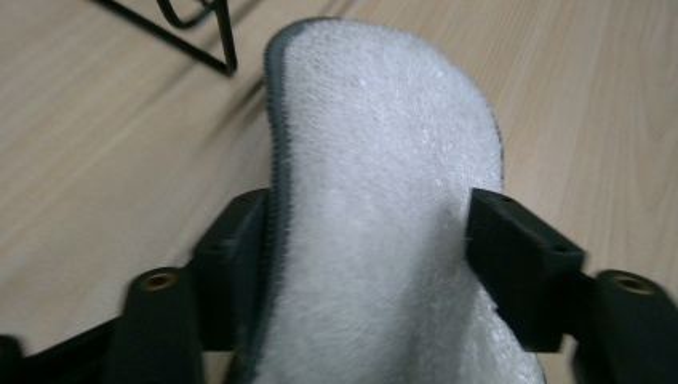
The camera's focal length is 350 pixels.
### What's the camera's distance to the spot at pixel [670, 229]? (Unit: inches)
5.8 in

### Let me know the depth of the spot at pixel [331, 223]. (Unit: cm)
9.1 cm

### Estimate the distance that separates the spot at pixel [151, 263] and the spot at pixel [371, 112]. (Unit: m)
0.085 m

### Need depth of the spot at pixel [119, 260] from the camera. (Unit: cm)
10.8 cm

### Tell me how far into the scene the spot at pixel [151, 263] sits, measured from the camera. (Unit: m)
0.109 m

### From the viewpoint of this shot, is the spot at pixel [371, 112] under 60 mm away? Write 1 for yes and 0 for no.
0

